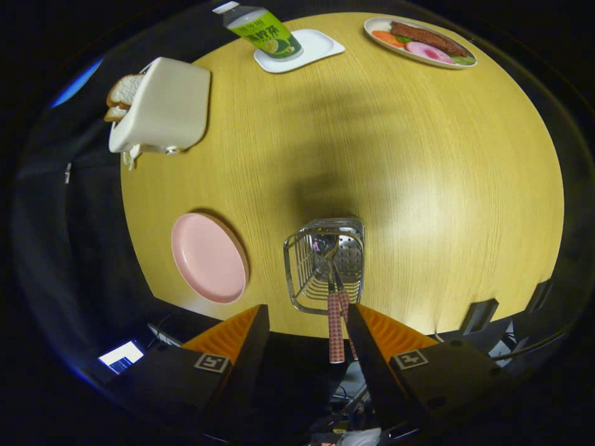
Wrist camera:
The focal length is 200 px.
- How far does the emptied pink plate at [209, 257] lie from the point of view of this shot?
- 38.0 cm
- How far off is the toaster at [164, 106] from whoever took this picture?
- 21.4 cm
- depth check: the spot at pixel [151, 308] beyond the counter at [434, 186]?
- yep
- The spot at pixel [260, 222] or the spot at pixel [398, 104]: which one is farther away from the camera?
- the spot at pixel [260, 222]
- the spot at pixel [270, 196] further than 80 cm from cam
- nope
